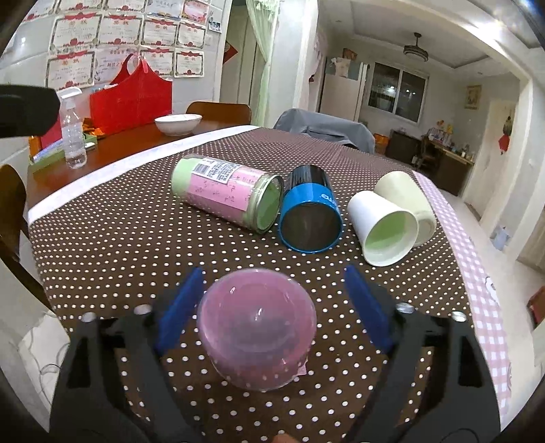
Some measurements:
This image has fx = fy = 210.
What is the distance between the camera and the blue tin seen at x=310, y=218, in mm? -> 206 millimetres.
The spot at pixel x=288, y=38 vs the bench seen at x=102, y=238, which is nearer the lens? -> The bench seen at x=102, y=238.
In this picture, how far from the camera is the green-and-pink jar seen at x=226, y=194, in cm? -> 21.7 centimetres.
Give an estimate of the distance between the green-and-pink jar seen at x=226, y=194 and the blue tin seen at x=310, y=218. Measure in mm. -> 90 millimetres.
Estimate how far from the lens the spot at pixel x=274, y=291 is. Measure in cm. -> 9.7 centimetres.
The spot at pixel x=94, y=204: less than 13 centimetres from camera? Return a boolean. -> False
